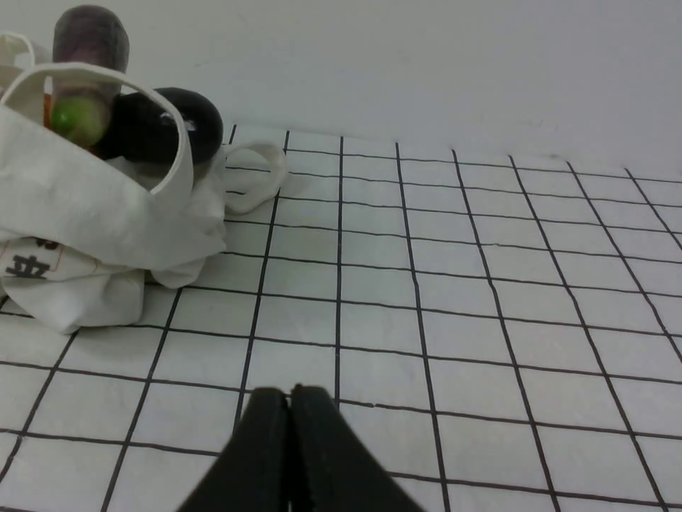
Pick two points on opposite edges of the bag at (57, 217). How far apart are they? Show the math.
Physical size ≈ 13.1 cm
Edges: (21, 306), (118, 72)
Size in pixels = √((118 − 21)² + (306 − 72)²) = 253 px
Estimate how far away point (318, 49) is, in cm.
55.4
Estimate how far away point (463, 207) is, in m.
0.51
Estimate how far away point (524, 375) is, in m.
0.36
